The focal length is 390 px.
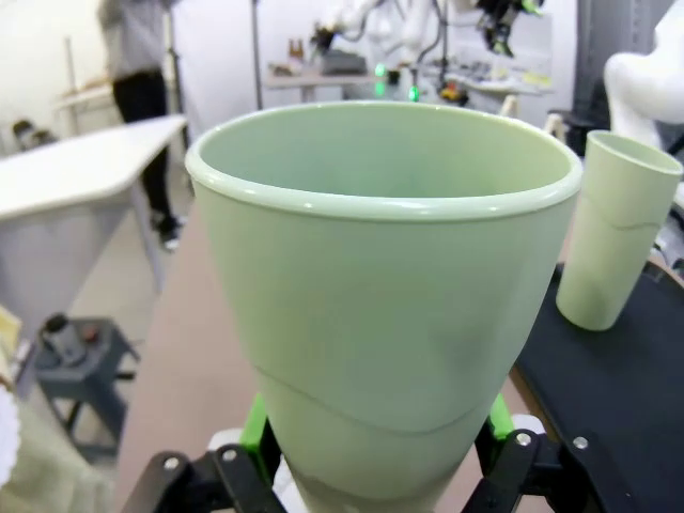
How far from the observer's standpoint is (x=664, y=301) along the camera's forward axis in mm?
318

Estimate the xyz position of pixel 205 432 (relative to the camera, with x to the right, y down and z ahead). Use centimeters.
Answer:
(-9.2, 11.3, 23.3)

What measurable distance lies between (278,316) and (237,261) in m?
0.011

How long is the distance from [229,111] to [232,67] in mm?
270

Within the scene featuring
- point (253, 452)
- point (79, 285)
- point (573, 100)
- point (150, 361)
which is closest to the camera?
point (253, 452)

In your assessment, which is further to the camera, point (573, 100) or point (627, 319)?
point (573, 100)

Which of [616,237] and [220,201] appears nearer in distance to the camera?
[220,201]

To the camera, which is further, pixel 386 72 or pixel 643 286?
pixel 386 72

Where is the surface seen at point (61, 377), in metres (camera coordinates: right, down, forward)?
(-0.725, 0.296, 0.787)

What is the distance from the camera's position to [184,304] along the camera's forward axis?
0.345 m

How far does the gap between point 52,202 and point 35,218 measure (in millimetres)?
87

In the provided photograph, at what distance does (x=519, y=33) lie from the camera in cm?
161.3

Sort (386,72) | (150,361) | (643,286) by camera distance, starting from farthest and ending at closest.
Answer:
(386,72), (643,286), (150,361)

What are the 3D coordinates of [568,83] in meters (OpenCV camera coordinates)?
(1.710, -1.360, 2.389)

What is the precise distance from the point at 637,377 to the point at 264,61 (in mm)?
2323

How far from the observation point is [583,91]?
8.128ft

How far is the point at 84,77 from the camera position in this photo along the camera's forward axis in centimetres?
259.2

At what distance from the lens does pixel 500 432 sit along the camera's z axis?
3.87 inches

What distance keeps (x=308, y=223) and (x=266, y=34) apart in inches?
93.75

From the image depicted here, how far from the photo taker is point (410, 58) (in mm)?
1669

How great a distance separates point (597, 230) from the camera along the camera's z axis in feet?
0.823

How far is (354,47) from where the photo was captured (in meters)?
1.988

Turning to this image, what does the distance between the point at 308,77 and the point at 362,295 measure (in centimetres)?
180.8
